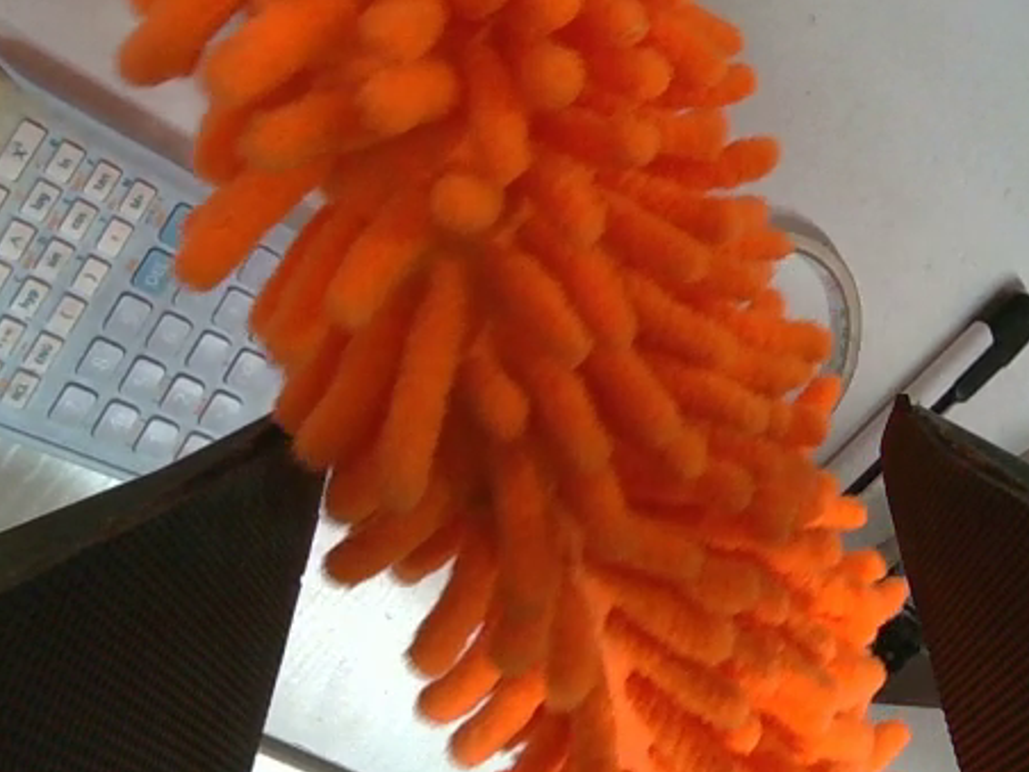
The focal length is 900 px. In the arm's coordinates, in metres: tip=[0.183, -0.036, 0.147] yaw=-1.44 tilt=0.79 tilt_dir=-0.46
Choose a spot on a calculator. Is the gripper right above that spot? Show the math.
Calculator: pixel (21, 292)
Spot straight below the gripper: (602, 421)
Gap right in the image ≈ -0.088 m
Gap up in the image ≈ 0.008 m
Image right, in the arm's axes = (cos(yaw), sin(yaw)) = (cos(-1.44), sin(-1.44)) = (0.130, -0.991)
Image up, in the arm's axes = (-sin(yaw), cos(yaw)) = (0.991, 0.130)
Move = gap right * image right + gap up * image up = -0.088 * (0.130, -0.991) + 0.008 * (0.991, 0.130) = (-0.004, 0.088) m
New position = tip + move = (0.183, -0.036) + (-0.004, 0.088) = (0.179, 0.052) m
Distance to move = sqrt((-0.004)^2 + 0.088^2) = 0.088 m
Lined up (within 0.02 m)? 0.088 >= 0.02, so no
